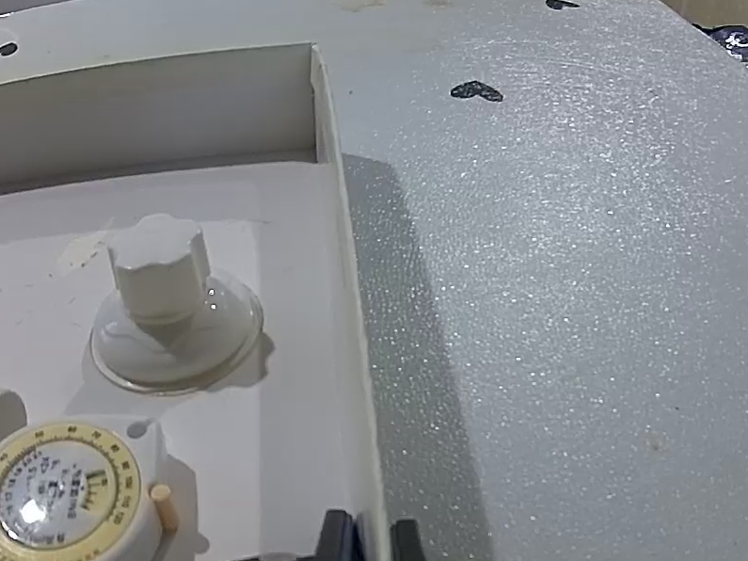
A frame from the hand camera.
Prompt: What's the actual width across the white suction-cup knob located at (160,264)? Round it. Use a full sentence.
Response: The white suction-cup knob located at (160,264) has a width of 0.03 m.

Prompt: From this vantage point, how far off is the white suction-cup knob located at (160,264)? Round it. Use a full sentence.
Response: Relative to the camera, the white suction-cup knob located at (160,264) sits at a depth of 0.19 m.

